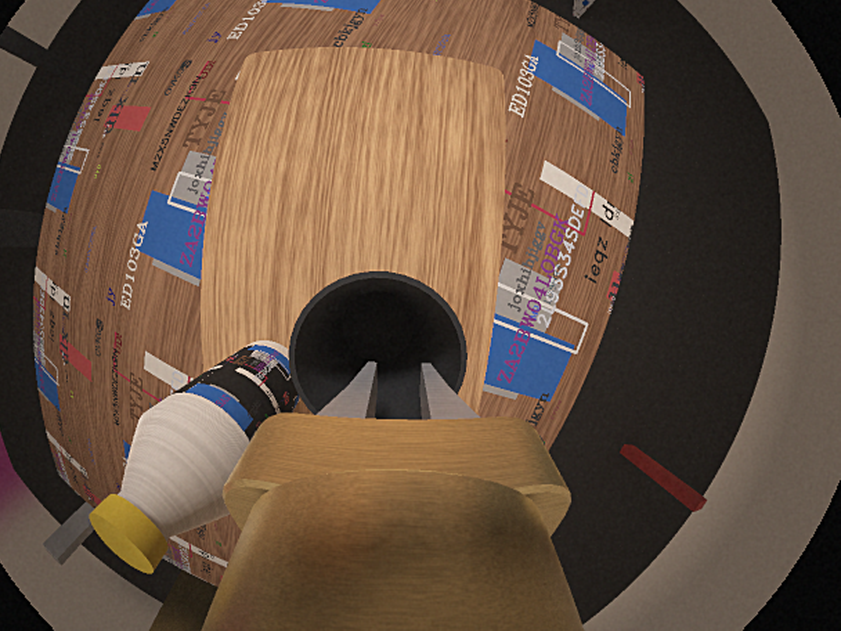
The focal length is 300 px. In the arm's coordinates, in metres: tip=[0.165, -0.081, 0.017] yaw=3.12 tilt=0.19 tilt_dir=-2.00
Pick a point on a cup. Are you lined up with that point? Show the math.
Cup: pixel (375, 339)
Spot straight below the gripper: (391, 336)
Gap right in the picture ≈ -0.012 m
Gap up in the picture ≈ -0.003 m
Picture right, in the arm's axes = (cos(yaw), sin(yaw)) = (cos(3.12), sin(3.12)) = (-1.000, 0.022)
Picture up, in the arm's axes = (-sin(yaw), cos(yaw)) = (-0.022, -1.000)
Move = gap right · picture right + gap up · picture up = -0.012 · (-1.000, 0.022) + (-0.003) · (-0.022, -1.000) = (0.012, 0.003) m
Goal = tip + move = (0.165, -0.081) + (0.012, 0.003) = (0.177, -0.078) m
Distance to move = √(0.012² + 0.003²) = 0.012 m
Lined up (within 0.02 m)? 0.012 < 0.02, so yes
